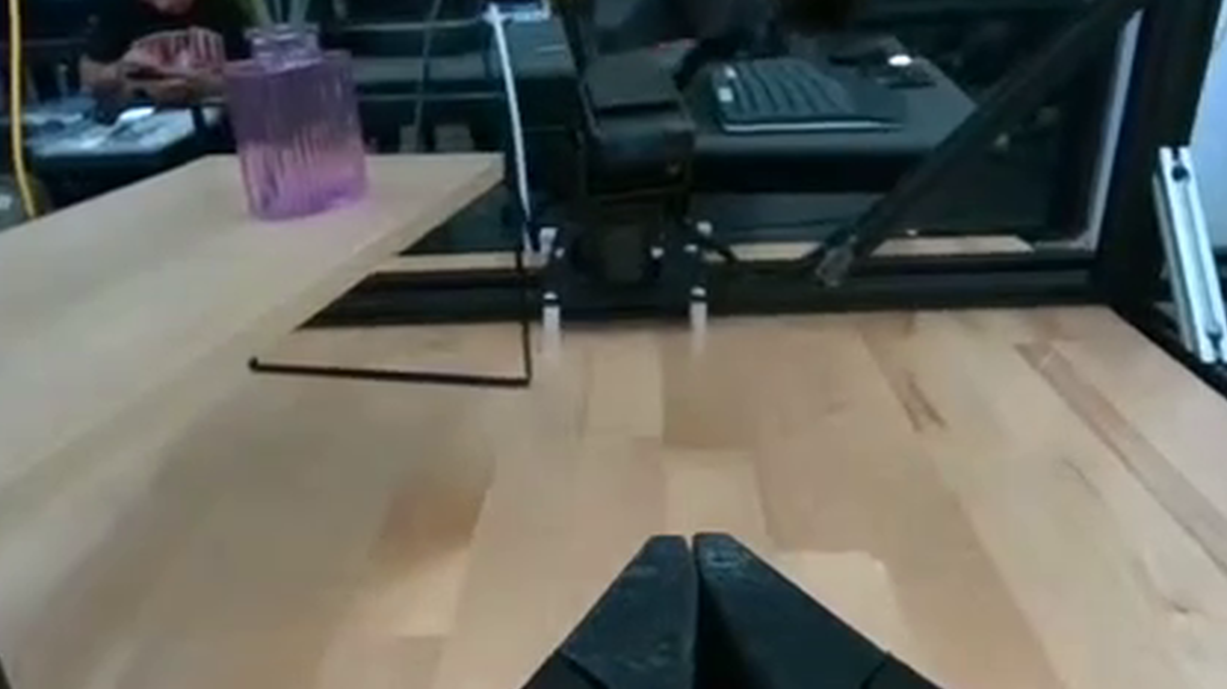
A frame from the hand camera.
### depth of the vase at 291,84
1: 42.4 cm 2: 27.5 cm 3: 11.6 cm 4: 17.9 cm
1: 42.4 cm

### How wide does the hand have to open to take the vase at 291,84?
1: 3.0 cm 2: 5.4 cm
2: 5.4 cm

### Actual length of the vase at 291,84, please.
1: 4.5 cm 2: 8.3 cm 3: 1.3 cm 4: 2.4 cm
2: 8.3 cm

